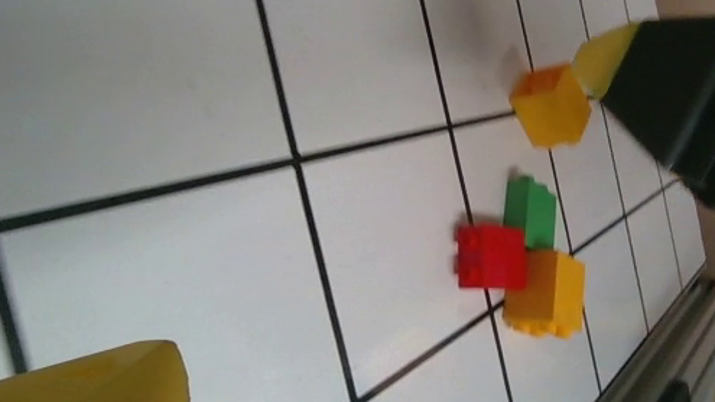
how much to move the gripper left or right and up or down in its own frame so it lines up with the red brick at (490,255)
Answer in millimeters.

21 millimeters to the right, 98 millimeters down.

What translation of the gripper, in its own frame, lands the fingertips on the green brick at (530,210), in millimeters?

46 millimeters to the right, 95 millimeters down, 209 millimeters forward.

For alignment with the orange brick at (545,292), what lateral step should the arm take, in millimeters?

51 millimeters to the right.

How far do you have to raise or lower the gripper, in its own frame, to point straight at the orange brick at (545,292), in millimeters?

123 millimeters down.

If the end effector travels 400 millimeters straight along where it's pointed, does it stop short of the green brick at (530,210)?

Nope.

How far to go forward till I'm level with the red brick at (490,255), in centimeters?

Approx. 16.9 centimeters.

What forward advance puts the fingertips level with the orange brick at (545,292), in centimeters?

Approx. 17.1 centimeters.

